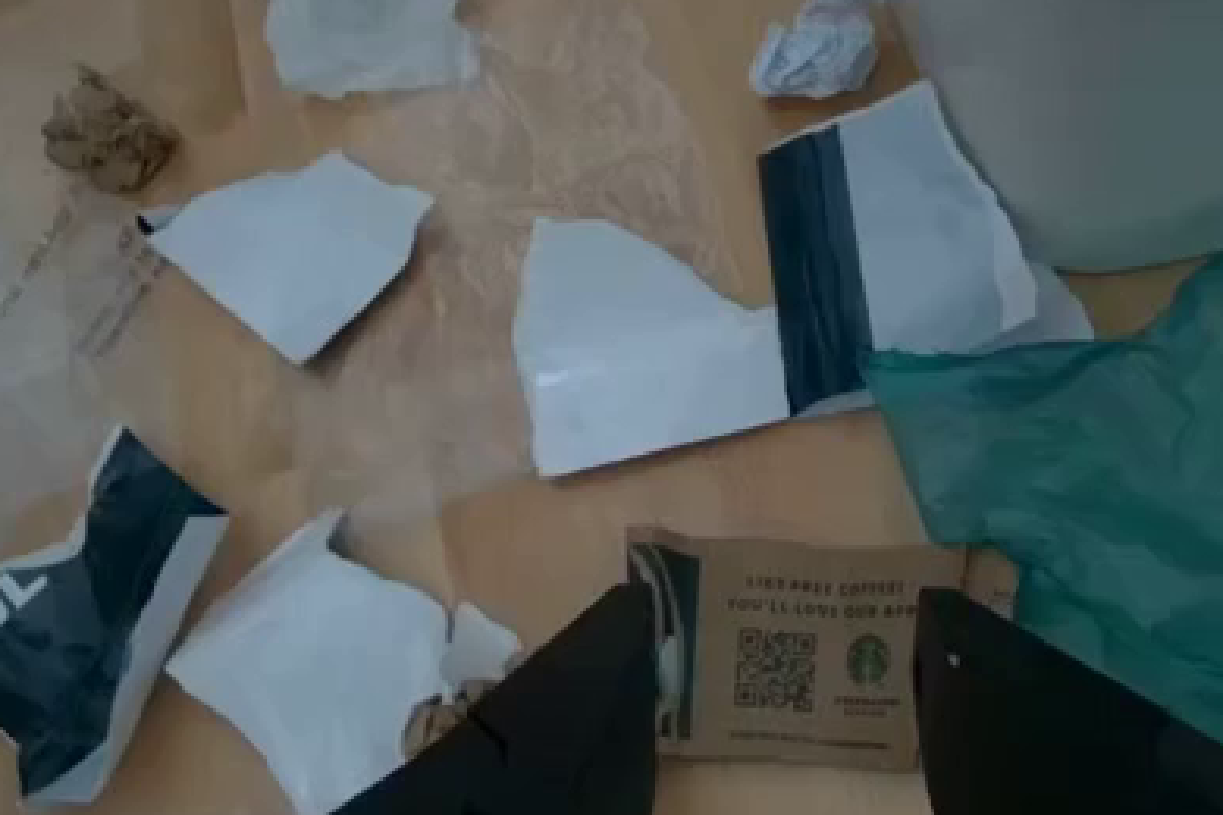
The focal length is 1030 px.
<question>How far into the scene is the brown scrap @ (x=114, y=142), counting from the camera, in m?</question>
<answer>0.390 meters.</answer>
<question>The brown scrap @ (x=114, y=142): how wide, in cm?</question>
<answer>4.4 centimeters.</answer>
